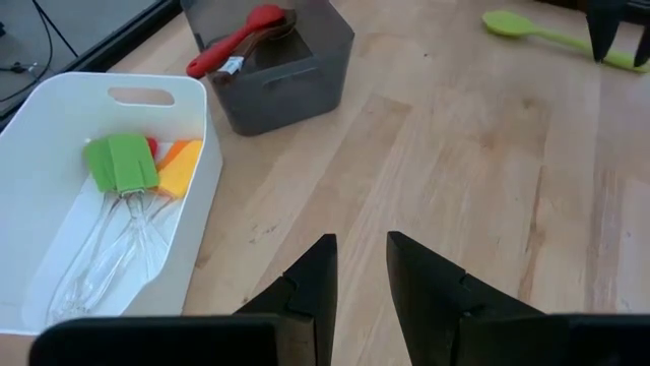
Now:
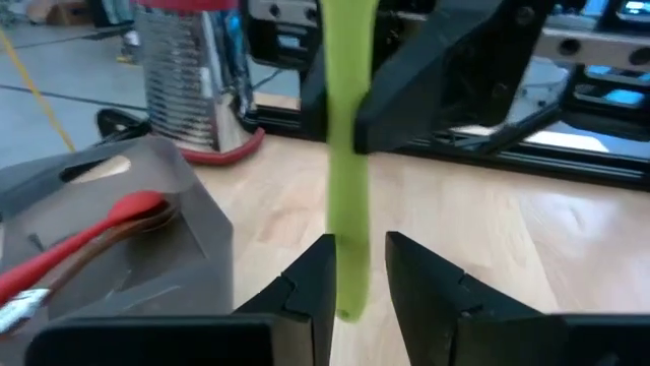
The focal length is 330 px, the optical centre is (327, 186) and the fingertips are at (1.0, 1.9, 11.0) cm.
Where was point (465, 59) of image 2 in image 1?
out of view
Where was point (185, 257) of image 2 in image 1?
[301, 56]
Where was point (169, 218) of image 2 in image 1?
[287, 30]
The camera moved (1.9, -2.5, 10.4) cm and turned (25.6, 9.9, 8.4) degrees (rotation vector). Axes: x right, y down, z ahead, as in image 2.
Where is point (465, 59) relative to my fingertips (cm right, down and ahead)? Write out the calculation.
Same point in image 1: out of view, so can't triangulate
Depth: about 10.8 cm
Right of the camera = (x - centre x) * depth / focal length = (465 - 327) * 10.8 / 330 = 4.5 cm
Down from the camera = (y - centre y) * depth / focal length = (59 - 186) * 10.8 / 330 = -4.2 cm
Offset = (right, down, depth) - fingertips = (4.5, -4.2, 10.8) - (1.0, 1.9, 11.0) = (3.5, -6.1, -0.2) cm
Is that point where the fingertips would close? no
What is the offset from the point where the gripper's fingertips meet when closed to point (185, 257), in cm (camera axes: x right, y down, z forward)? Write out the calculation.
Same point in image 1: (301, 56)
Lens distortion: small
With the camera's turn undone = (301, 56) rotated by (-25.6, -9.9, -8.4) degrees = (238, 217)
Disparity in x = 238 - 185 = 53 px
Pixels from centre = 238 - 327 = -89 px
Depth = (focal length * move right - pixels from centre * move ahead) / disparity = (330 * 1.9 - (-89) * 10.4) / 53 = (627 - (-925.6)) / 53 = 1552.6 / 53 = 29.3 cm
Right of the camera = (x - centre x) * depth / focal length = (185 - 327) * 29.3 / 330 = -12.6 cm
Down from the camera = (y - centre y) * depth / focal length = (257 - 186) * 29.3 / 330 = 6.3 cm
Offset = (right, down, depth) - fingertips = (-12.6, 6.3, 29.3) - (1.0, 1.9, 11.0) = (-13.6, 4.4, 18.3) cm
Is that point where the fingertips would close? no
